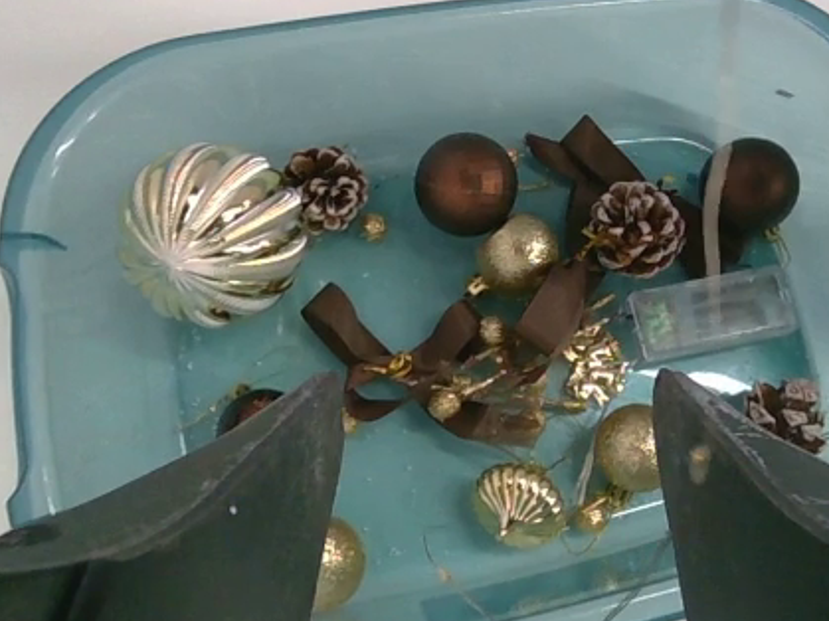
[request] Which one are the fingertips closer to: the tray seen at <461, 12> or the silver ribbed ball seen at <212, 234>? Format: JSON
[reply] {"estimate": "silver ribbed ball"}
